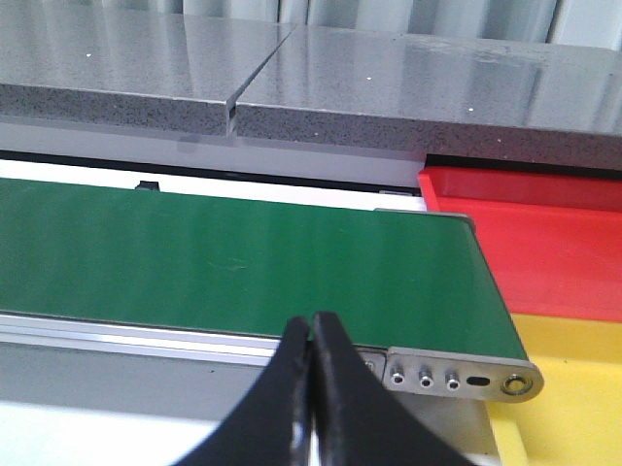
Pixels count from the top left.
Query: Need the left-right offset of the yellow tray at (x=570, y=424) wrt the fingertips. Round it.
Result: It's 0.16 meters to the right.
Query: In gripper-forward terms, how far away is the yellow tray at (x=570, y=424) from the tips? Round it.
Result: 0.14 meters.
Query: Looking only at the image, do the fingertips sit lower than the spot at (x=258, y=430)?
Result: No.
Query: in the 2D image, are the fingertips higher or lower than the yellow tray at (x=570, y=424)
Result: The fingertips are higher in the 2D image.
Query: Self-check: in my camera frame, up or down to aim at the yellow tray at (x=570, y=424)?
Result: The gripper should go down.
